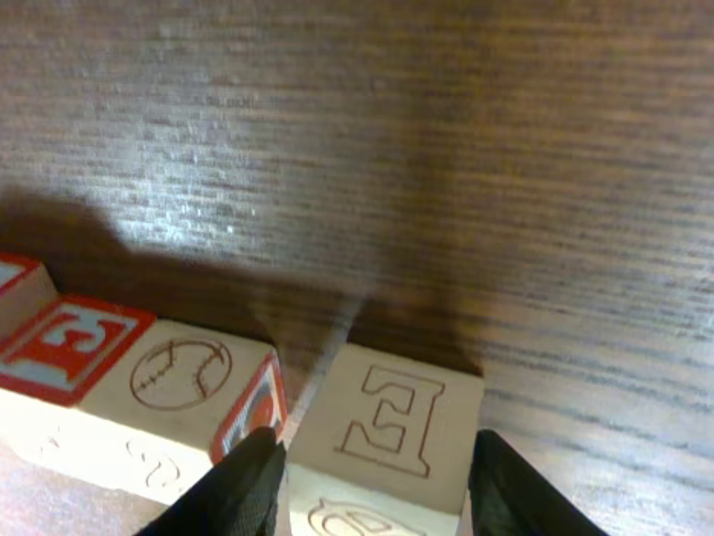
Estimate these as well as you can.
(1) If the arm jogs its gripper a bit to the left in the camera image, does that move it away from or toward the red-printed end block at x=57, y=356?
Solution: Toward
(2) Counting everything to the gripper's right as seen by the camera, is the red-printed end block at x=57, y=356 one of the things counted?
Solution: No
